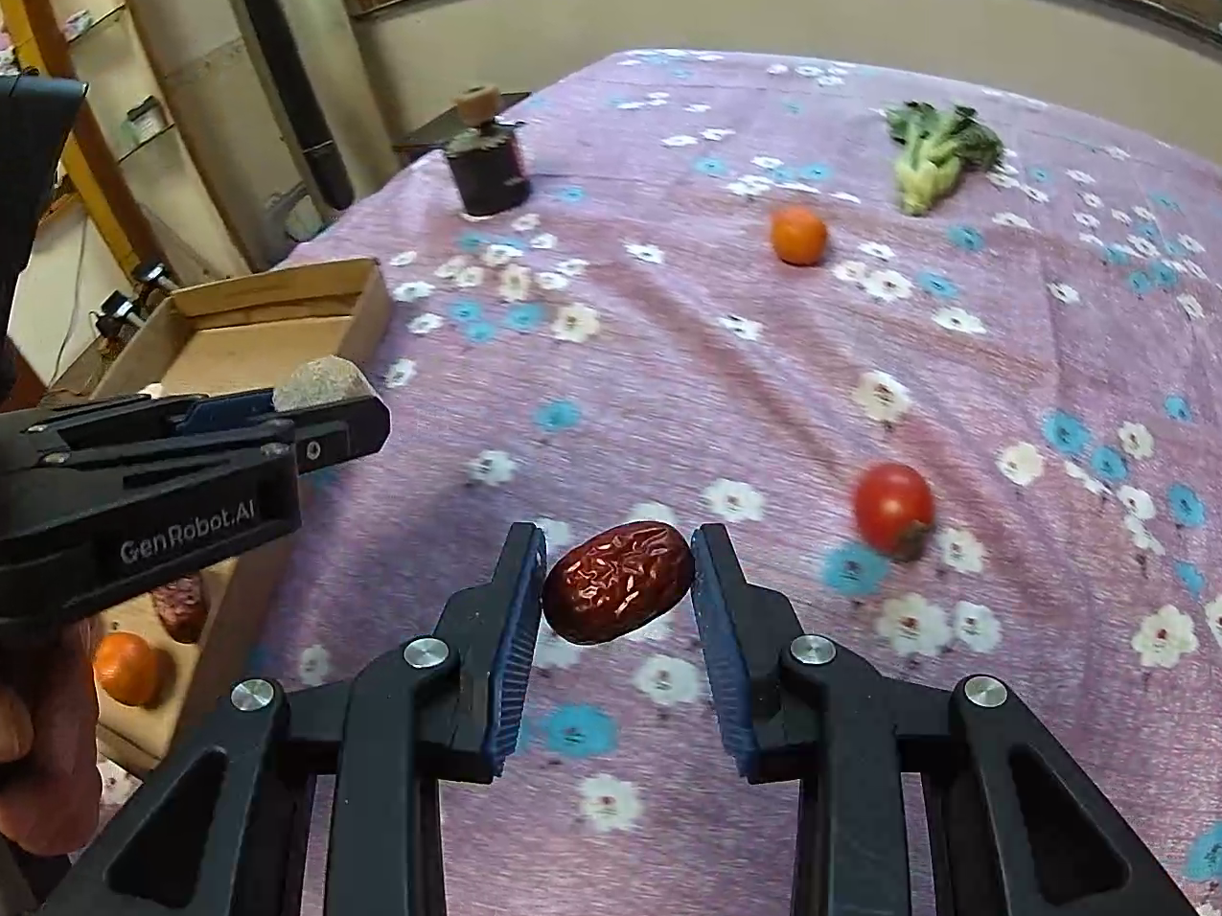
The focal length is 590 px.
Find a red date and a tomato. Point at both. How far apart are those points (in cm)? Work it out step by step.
Red date: at (617, 583), depth: about 10.9 cm
Tomato: at (892, 508), depth: about 17.4 cm
Offset in the image plane: about 9.0 cm
Depth offset = 17.4 - 10.9 = 6.5 cm
Total distance = sqrt(offset in the image plane^2 + depth offset^2) = sqrt(9.0^2 + 6.5^2) = 11.1 cm
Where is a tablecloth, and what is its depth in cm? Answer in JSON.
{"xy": [1077, 353], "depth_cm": 22.6}
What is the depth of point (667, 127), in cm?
48.3
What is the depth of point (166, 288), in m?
1.478
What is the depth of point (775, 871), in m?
0.122
